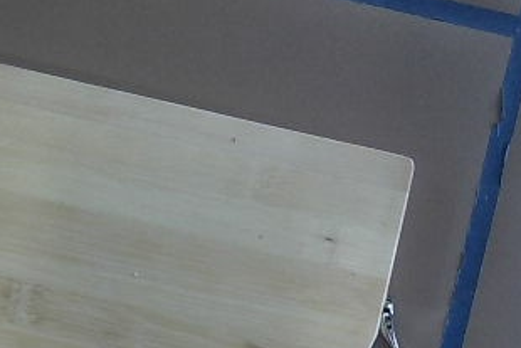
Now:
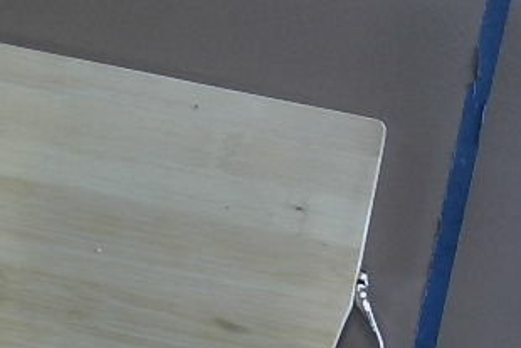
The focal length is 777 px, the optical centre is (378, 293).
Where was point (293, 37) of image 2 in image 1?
[327, 76]
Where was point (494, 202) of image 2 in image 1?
[515, 237]
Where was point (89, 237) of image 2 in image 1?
[127, 262]
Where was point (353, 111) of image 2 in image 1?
[382, 148]
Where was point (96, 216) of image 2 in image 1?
[134, 241]
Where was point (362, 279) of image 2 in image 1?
[388, 309]
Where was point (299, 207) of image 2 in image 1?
[329, 238]
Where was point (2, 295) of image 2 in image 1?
[41, 315]
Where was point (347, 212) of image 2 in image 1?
[374, 244]
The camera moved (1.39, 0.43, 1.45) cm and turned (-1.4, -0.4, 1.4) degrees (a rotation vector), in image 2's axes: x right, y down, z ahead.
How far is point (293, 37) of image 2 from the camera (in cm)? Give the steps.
Match in image 1: (327, 76)
Lens distortion: small
With the camera's turn undone = (327, 76) rotated by (1.4, 0.4, -1.4) degrees = (327, 57)
Shift in x = 327 - 293 = 34 px
Pixels from centre = 327 - 378 = -51 px
Depth = (focal length · move right - pixels from centre · move ahead) / shift = (777 · 1.39 - (-51) · 1.45) / 34 = (1080.03 - (-73.95)) / 34 = 1153.98 / 34 = 33.9 cm
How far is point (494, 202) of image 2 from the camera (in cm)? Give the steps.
Match in image 1: (515, 237)
Lens distortion: small
With the camera's turn undone = (515, 237) rotated by (1.4, 0.4, -1.4) degrees = (519, 214)
Shift in x = 519 - 494 = 25 px
Pixels from centre = 519 - 378 = 141 px
Depth = (focal length · move right - pixels from centre · move ahead) / shift = (777 · 1.39 - 141 · 1.45) / 25 = (1080.03 - 204.45) / 25 = 875.58 / 25 = 35.0 cm
